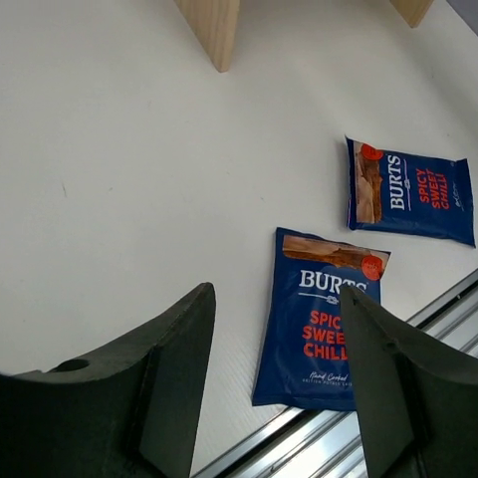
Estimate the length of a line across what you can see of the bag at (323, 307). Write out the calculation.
Actual size: about 17.9 cm
Edge pixels: (309, 408), (333, 242)
Size in the image = sqrt((333 - 309)^2 + (408 - 242)^2) = 168 px
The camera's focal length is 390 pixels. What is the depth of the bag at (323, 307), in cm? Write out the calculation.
Distance from the camera = focal length * actual size / size in the image = 390 * 17.9 / 168 = 41.6 cm
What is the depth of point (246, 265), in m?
0.434
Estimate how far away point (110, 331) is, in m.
0.373
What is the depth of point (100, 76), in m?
0.483
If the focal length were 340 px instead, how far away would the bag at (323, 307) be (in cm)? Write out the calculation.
Distance from the camera = focal length * actual size / size in the image = 340 * 17.9 / 168 = 36.2 cm
